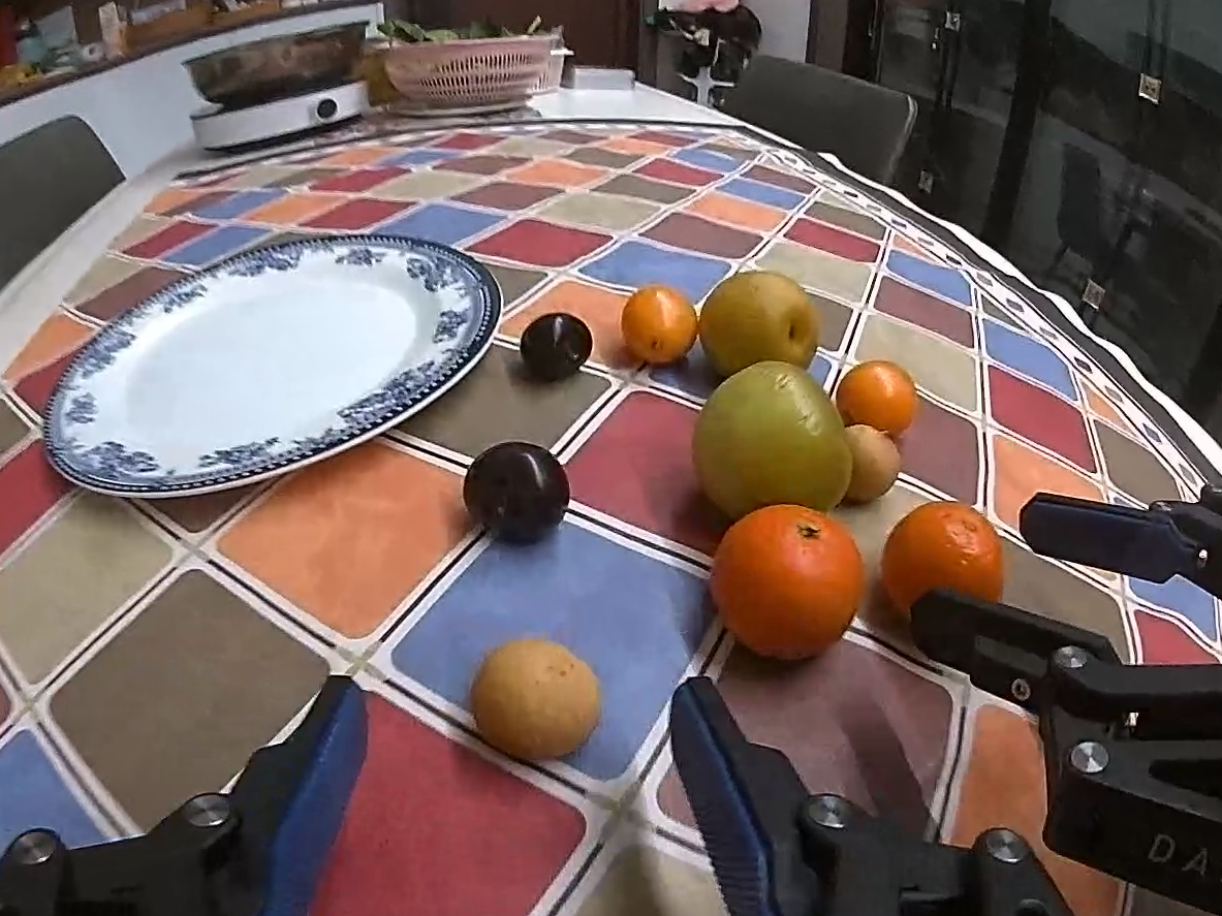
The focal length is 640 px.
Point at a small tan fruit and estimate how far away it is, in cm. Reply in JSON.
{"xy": [535, 699], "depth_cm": 13.0}
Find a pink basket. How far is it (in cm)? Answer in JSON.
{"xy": [470, 68], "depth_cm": 62.2}
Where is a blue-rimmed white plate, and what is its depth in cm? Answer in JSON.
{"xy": [276, 364], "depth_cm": 25.8}
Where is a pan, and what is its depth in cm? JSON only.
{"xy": [284, 63], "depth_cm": 58.2}
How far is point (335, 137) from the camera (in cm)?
64.5
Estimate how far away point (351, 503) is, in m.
0.200
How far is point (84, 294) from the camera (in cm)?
36.0
